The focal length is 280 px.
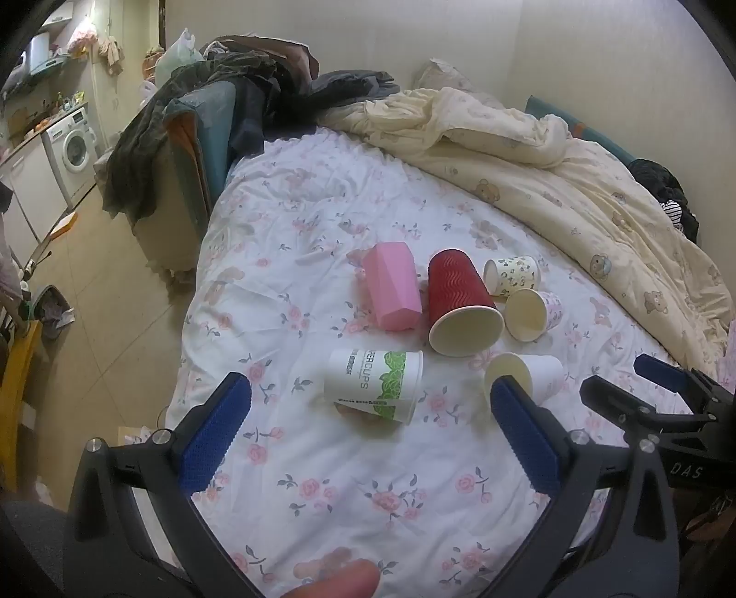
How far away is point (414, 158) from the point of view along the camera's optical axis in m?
0.616

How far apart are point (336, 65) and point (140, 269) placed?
1.401 metres

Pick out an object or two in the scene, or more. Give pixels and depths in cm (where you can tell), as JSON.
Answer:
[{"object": "chair", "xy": [198, 137], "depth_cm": 36.3}, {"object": "floral bed sheet", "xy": [321, 496], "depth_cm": 19.4}, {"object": "pink faceted cup", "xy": [393, 292], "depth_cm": 31.1}, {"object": "washing machine", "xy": [74, 142]}, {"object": "rumpled cream duvet", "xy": [552, 161], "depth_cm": 58.0}, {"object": "red ribbed cup", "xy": [462, 301], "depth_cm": 28.5}]

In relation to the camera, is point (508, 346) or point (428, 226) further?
point (428, 226)

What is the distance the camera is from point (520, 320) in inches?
13.21

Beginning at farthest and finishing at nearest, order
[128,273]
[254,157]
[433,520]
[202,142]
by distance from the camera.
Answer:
1. [128,273]
2. [254,157]
3. [202,142]
4. [433,520]

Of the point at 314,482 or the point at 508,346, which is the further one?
the point at 508,346

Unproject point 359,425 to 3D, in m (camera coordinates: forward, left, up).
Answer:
(0.253, 0.009, -0.125)

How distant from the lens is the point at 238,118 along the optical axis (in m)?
0.560

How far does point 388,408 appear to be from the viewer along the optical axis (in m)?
0.228

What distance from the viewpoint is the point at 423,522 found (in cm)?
18.9

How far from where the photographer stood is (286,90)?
30.62 inches

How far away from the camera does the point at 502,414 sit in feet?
0.311

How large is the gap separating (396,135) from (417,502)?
728 mm

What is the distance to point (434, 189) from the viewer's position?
57.1 cm

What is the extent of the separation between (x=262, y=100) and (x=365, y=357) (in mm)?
806

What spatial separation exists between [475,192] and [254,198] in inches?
17.72

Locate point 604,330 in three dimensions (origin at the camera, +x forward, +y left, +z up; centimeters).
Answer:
(34.9, -39.1, -5.9)
